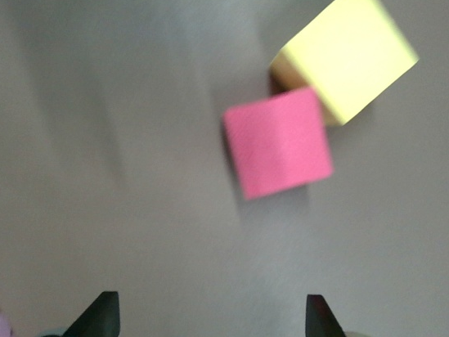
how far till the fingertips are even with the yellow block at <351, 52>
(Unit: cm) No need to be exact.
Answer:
5 cm.
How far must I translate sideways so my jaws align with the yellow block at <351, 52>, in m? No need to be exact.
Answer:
Right: 0.08 m.
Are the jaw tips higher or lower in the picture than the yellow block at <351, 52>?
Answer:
Lower.
